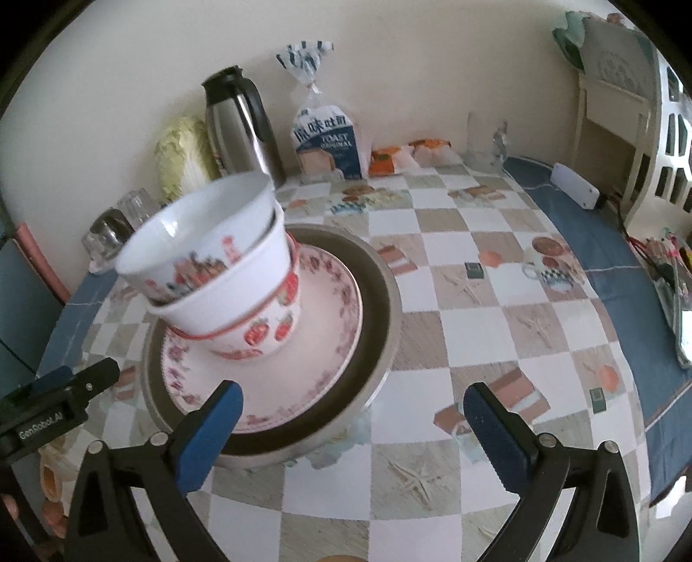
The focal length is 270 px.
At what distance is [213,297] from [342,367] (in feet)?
0.28

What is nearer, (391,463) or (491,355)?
(391,463)

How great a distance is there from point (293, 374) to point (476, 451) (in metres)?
0.15

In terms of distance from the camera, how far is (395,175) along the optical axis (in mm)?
438

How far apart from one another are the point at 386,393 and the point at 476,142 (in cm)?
49.5

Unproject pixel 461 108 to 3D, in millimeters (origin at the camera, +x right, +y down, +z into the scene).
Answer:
(231, -410, 408)

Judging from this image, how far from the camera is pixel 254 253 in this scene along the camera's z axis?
126 millimetres

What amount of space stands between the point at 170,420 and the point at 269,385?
3.24 inches

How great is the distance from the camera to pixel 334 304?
0.22 m

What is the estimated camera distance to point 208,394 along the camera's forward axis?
18.1 centimetres

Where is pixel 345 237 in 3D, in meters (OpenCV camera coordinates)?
(-0.005, -0.062, 0.239)

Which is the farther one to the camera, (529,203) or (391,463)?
(529,203)

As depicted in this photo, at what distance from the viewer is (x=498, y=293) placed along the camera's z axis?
247 millimetres

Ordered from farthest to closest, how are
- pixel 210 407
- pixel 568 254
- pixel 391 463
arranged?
1. pixel 568 254
2. pixel 391 463
3. pixel 210 407

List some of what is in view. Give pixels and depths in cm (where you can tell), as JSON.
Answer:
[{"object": "plain white bowl", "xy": [229, 302], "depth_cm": 13.2}, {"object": "pink floral plate", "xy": [320, 320], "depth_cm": 21.5}, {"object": "white box", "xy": [575, 184]}, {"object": "tilted top bowl", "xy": [203, 228]}, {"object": "wide dark plate", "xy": [376, 294], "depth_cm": 19.7}, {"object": "strawberry bowl", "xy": [268, 333], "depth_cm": 16.6}]

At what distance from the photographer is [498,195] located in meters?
0.37

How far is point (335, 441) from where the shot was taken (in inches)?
7.20

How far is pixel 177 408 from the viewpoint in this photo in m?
0.15
